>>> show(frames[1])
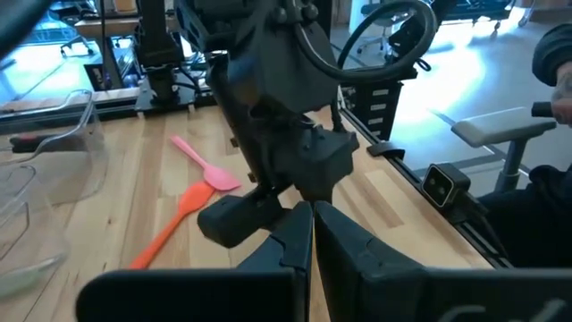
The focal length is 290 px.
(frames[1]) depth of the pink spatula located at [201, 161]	48.2 cm
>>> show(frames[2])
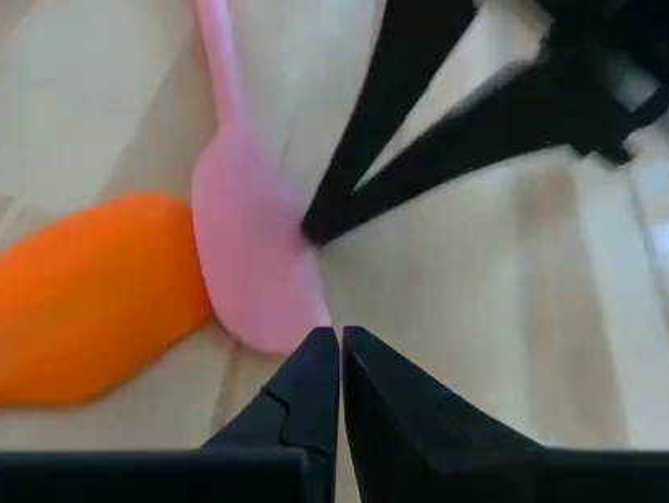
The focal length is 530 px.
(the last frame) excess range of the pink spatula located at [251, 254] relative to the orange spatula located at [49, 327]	3.5 cm
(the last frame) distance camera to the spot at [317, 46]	20.8 cm
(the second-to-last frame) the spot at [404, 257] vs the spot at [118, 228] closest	the spot at [404, 257]
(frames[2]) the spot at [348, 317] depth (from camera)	14.6 cm
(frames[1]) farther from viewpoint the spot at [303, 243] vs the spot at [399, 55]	the spot at [399, 55]
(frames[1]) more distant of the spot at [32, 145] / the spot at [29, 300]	the spot at [32, 145]
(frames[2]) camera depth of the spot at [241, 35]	18.9 cm
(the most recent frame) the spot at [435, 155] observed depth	12.9 cm
